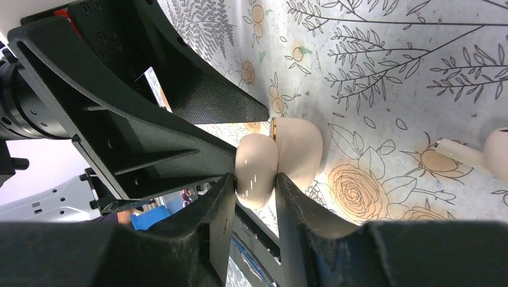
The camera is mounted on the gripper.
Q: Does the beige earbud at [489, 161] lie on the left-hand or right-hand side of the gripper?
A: Right, no doubt.
